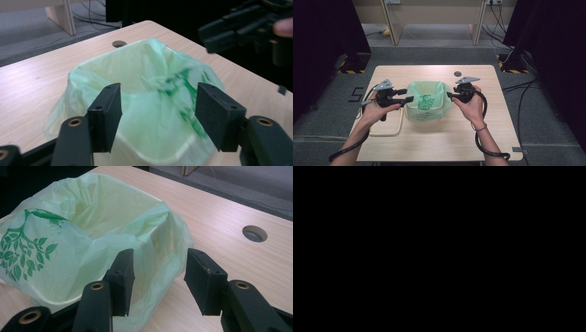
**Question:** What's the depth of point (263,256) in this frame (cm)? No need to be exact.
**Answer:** It's 29 cm away.

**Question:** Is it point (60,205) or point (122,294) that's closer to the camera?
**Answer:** Point (122,294), it seems.

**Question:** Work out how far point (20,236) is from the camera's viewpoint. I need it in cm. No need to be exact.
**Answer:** Depth: 13 cm.

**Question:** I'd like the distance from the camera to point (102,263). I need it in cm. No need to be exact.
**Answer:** It's roughly 11 cm from the lens.

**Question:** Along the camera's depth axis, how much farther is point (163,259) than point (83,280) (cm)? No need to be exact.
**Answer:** 7 cm, approximately.

